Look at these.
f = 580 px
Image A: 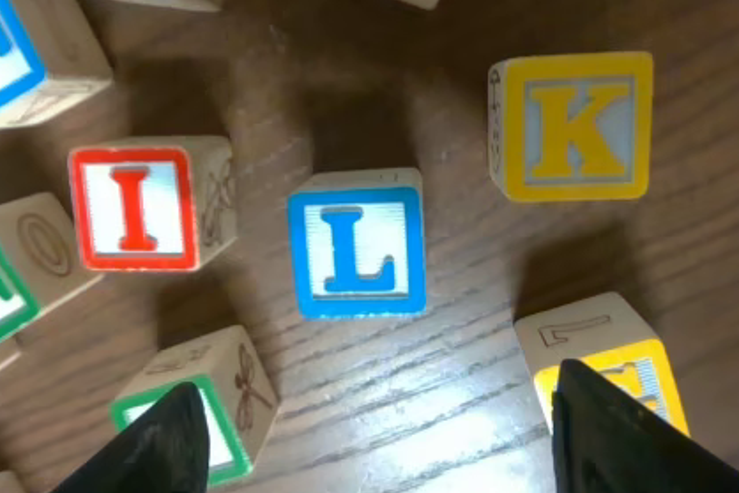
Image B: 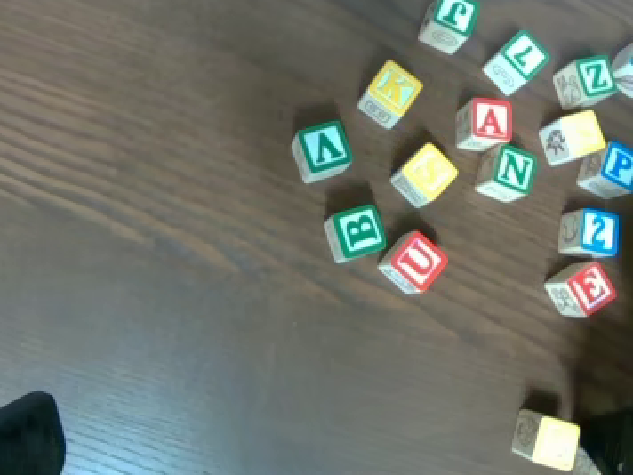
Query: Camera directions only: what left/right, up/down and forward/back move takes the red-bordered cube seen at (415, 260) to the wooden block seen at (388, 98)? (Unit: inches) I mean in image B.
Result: left by 0.6, then up by 4.3, then forward by 0.6
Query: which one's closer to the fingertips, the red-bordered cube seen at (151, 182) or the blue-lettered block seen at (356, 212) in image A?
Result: blue-lettered block
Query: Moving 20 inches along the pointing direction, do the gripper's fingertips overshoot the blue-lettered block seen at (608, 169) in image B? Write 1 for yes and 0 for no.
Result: 1
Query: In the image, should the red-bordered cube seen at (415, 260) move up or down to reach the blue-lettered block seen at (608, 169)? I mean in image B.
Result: up
